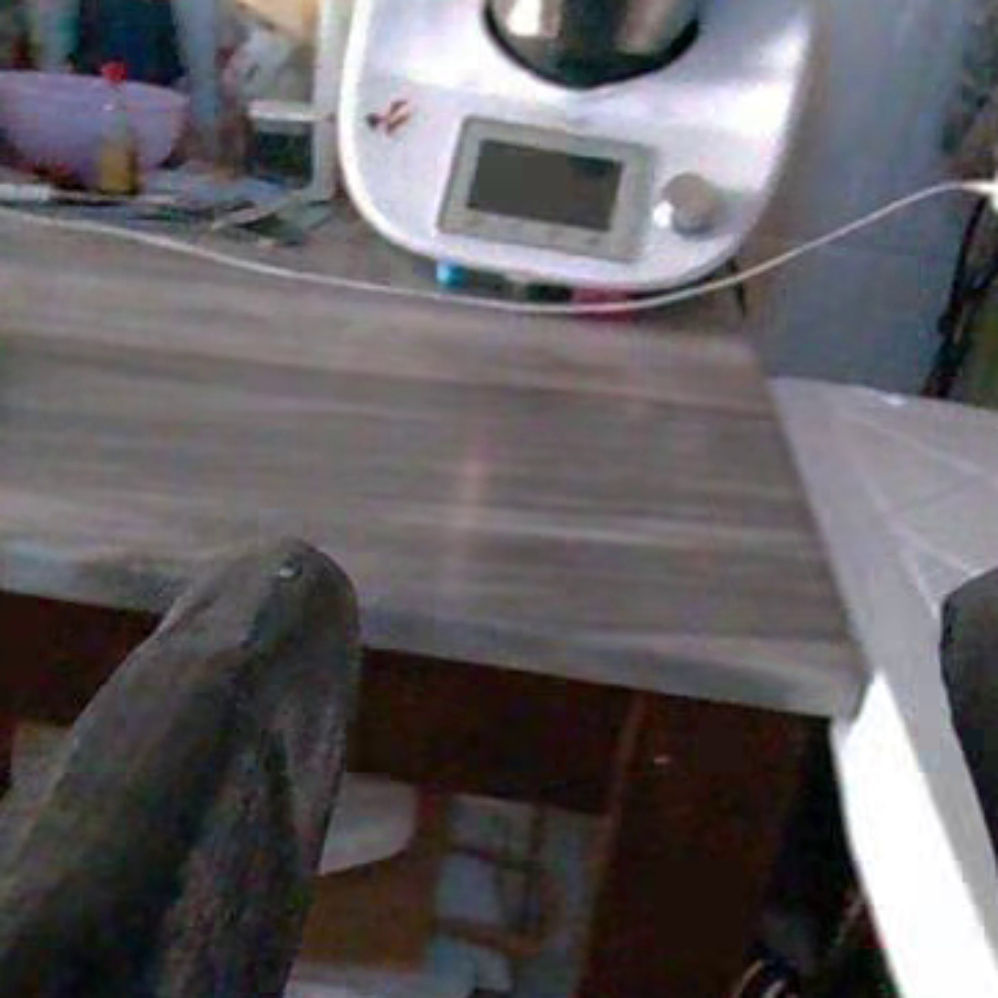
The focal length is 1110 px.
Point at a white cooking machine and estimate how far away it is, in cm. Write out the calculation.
Pixel: (575, 83)
Edges: (342, 92), (801, 92)
Span in pixels = 801 − 342 = 459 px
Real span ≈ 27.1 cm
Depth = focal length × real span ÷ span in pixels = 1110 × 27.1 ÷ 459 = 65.5 cm
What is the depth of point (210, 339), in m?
0.502
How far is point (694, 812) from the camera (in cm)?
34.5
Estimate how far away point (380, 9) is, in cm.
66.3
